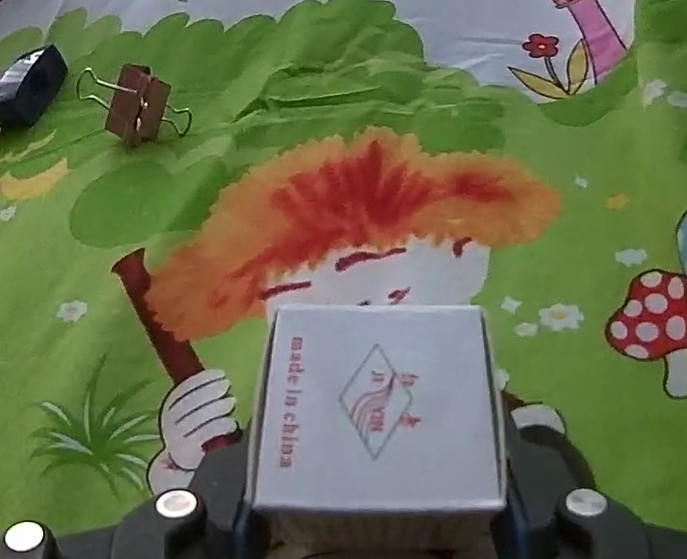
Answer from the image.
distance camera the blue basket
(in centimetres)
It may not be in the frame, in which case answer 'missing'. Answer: missing
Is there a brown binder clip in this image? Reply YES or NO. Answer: YES
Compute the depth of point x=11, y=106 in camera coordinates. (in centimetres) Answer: Its depth is about 23.9 cm.
